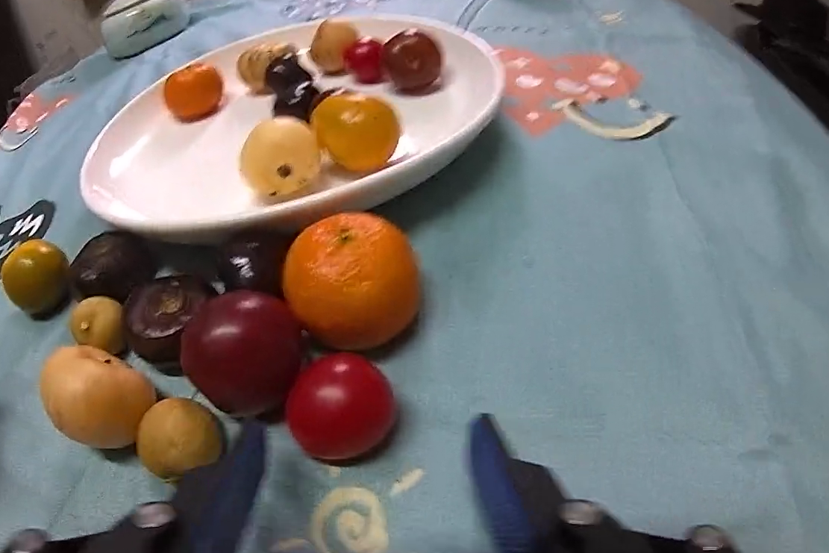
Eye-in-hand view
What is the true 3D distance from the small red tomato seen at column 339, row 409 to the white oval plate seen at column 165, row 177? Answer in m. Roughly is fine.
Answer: 0.20 m
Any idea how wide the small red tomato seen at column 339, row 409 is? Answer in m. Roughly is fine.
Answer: 0.03 m
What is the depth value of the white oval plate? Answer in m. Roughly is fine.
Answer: 0.25 m
